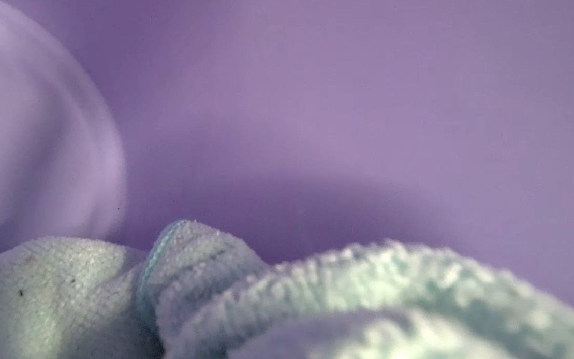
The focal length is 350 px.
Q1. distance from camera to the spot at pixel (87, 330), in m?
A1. Its depth is about 0.080 meters.

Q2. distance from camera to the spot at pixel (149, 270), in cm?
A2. Depth: 8.6 centimeters.

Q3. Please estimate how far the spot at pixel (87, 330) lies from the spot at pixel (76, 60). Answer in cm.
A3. They're about 8.2 centimeters apart.

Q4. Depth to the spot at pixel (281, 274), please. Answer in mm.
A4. Somewhere near 71 millimeters.

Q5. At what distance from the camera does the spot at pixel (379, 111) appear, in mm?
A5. Roughly 79 millimeters from the viewpoint.

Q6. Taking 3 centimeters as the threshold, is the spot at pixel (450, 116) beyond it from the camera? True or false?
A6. true

